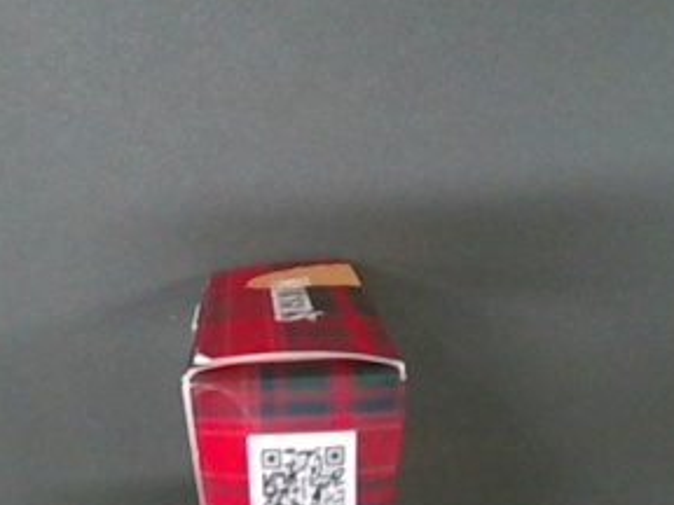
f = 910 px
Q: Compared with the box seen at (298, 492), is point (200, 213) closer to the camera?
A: No
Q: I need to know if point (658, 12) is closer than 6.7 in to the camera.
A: No
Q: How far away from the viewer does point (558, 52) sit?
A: Its depth is about 25.7 cm.
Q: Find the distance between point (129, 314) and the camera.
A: Roughly 25.7 cm from the viewpoint.
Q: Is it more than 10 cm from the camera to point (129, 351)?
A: Yes
